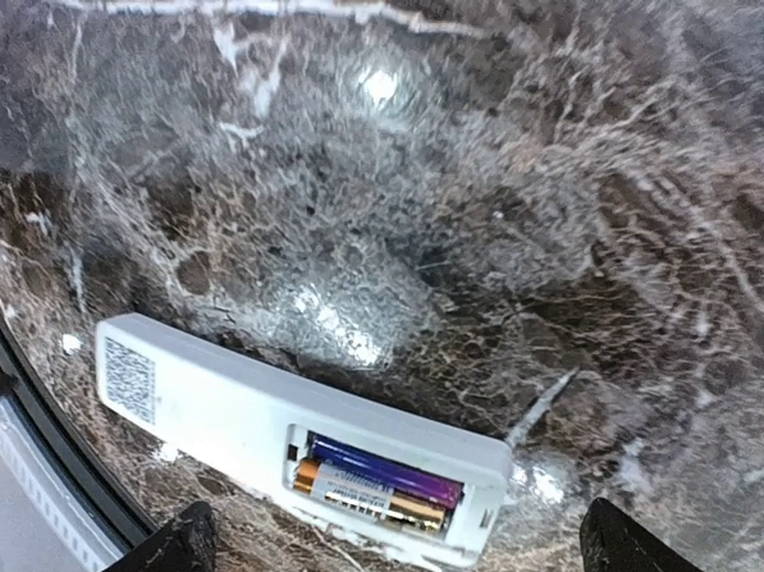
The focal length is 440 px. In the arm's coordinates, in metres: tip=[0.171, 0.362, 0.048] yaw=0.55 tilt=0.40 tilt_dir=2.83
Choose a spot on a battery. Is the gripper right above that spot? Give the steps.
Battery: pixel (328, 483)
Spot straight below the gripper: (417, 492)
Gap right in the picture ≈ -0.024 m
Gap up in the picture ≈ 0.002 m
Picture right, in the arm's axes = (cos(yaw), sin(yaw)) = (cos(0.55), sin(0.55)) = (0.853, 0.523)
Picture up, in the arm's axes = (-sin(yaw), cos(yaw)) = (-0.523, 0.853)
Move = gap right × picture right + gap up × picture up = -0.024 × (0.853, 0.523) + 0.002 × (-0.523, 0.853) = (-0.022, -0.011) m
Target = tip + move = (0.171, 0.362) + (-0.022, -0.011) = (0.149, 0.351) m
Distance to move = √((-0.022)² + (-0.011)²) = 0.025 m
Lined up (within 0.02 m)? 0.025 ≥ 0.02, so no
